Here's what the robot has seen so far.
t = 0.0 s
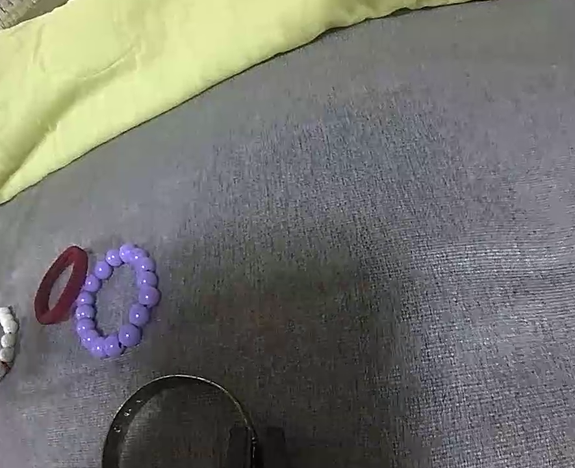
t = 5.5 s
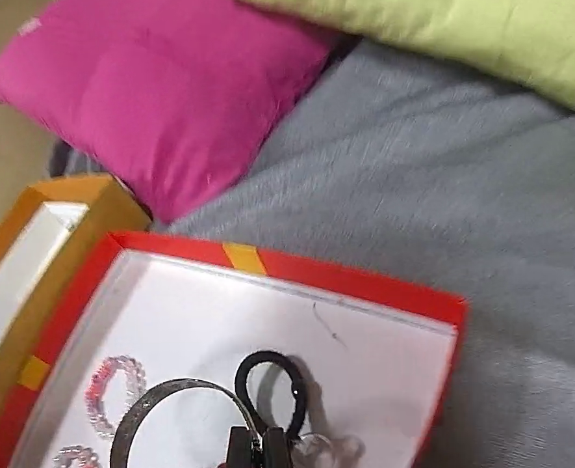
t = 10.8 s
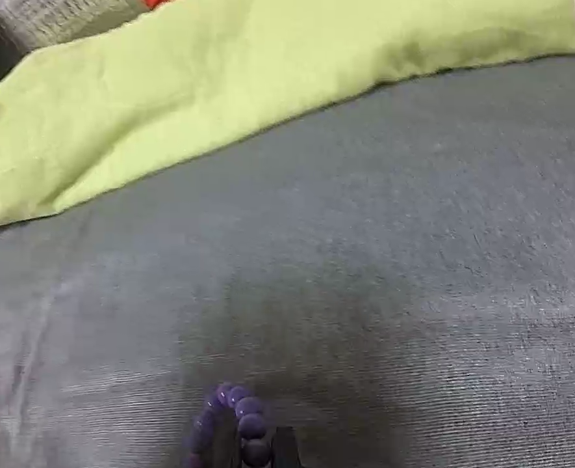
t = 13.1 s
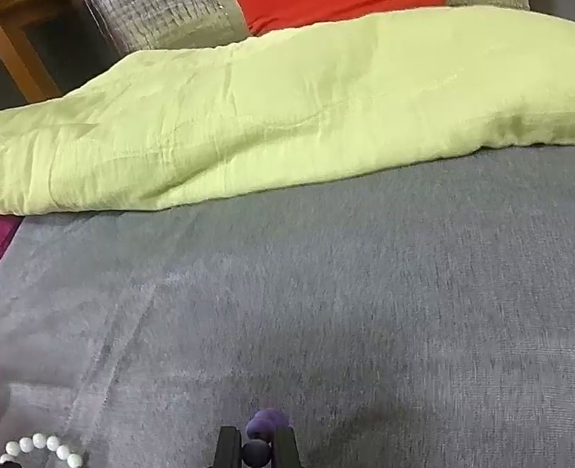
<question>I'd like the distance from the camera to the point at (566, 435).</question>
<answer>Close to 12.5 cm.</answer>
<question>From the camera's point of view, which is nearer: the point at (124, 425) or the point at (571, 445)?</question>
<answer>Should be the point at (571, 445).</answer>
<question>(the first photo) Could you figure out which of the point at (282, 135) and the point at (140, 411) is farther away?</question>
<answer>It's the point at (282, 135).</answer>
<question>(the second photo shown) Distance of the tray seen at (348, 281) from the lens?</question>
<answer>Looks like 18.6 cm.</answer>
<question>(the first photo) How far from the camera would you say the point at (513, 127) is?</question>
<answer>16.2 cm or so.</answer>
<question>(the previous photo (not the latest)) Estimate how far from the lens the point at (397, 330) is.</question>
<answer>It's 15.4 cm away.</answer>
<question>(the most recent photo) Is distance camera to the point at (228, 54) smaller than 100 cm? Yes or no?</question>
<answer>yes</answer>
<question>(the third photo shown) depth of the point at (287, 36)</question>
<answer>It's roughly 29.0 cm from the lens.</answer>
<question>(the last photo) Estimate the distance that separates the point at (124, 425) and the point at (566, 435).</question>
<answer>The distance is about 23.5 cm.</answer>
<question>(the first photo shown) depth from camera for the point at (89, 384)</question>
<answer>Estimated at 15.2 cm.</answer>
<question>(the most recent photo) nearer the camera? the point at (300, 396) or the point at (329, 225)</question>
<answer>The point at (300, 396), I think.</answer>
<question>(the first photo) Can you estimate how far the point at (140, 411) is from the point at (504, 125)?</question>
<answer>My estimate is 20.2 cm.</answer>
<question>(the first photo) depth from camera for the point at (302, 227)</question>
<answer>Depth: 16.2 cm.</answer>
